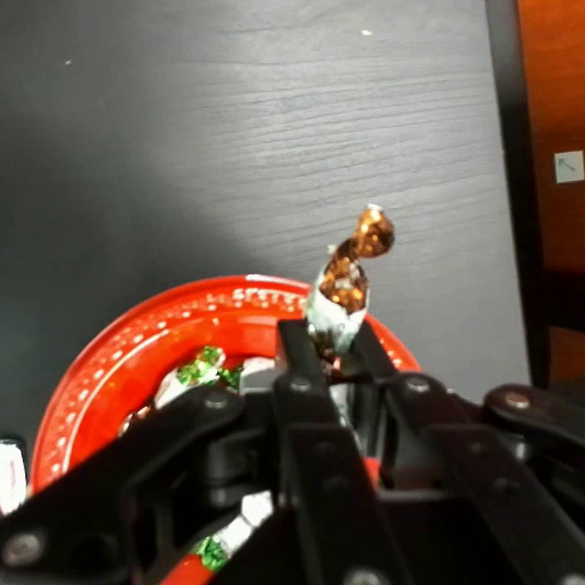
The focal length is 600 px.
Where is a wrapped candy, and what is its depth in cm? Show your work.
Location: (340, 304)
Edge pixels: (321, 270), (368, 290)
Size in pixels = sqrt((368 - 321)^2 + (290 - 270)^2) = 51 px
True size: about 1.3 cm
Depth = focal length * true size / size in pixels = 600 * 1.3 / 51 = 15.3 cm
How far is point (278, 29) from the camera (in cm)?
28.3
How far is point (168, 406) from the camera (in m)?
0.120
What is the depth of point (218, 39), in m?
0.283
